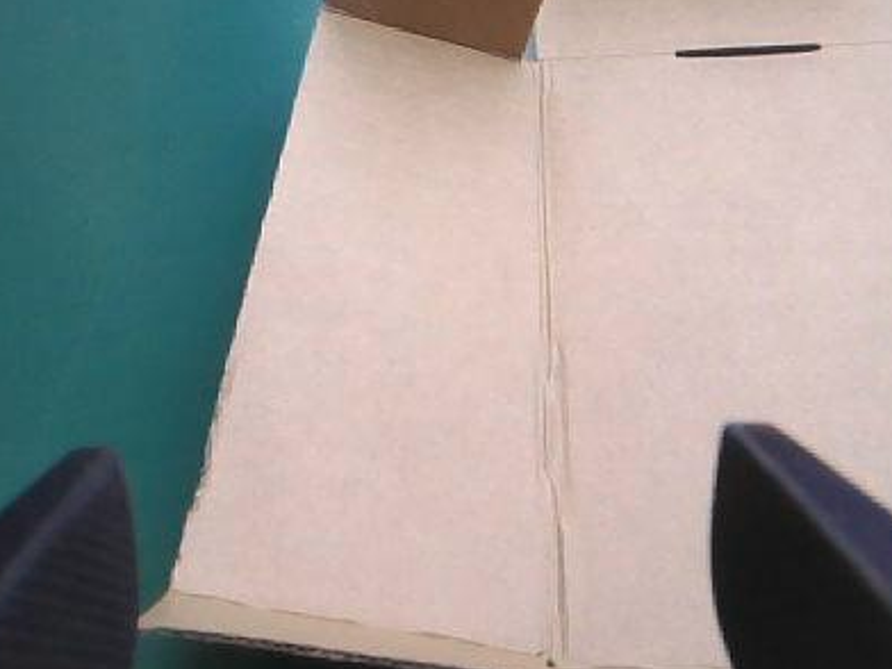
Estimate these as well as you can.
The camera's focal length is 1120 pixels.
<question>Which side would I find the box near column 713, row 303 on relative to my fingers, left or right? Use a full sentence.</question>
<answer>To bring the tool in line with the box near column 713, row 303, nudge it right.</answer>
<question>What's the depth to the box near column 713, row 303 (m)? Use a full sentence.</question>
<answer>The box near column 713, row 303 lies at roughly 0.372 m from the camera.</answer>
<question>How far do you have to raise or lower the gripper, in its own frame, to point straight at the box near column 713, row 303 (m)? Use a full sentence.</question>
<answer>For the arm to point straight at the box near column 713, row 303, its up/down shift in the tool frame is 0.085 m down.</answer>
